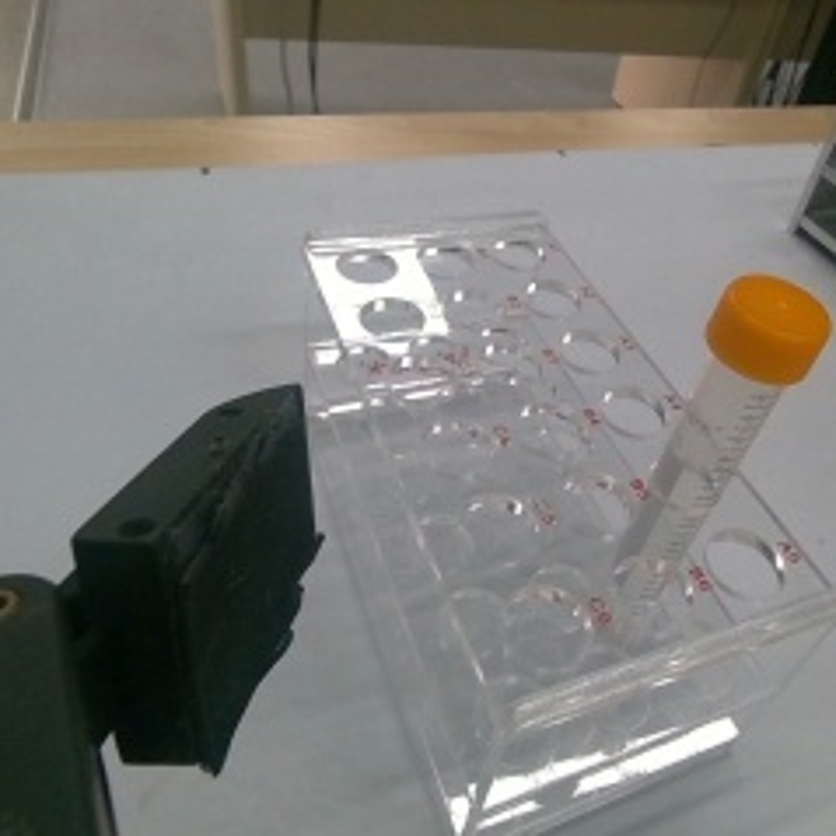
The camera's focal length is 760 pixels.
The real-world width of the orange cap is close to 2.0 centimetres.
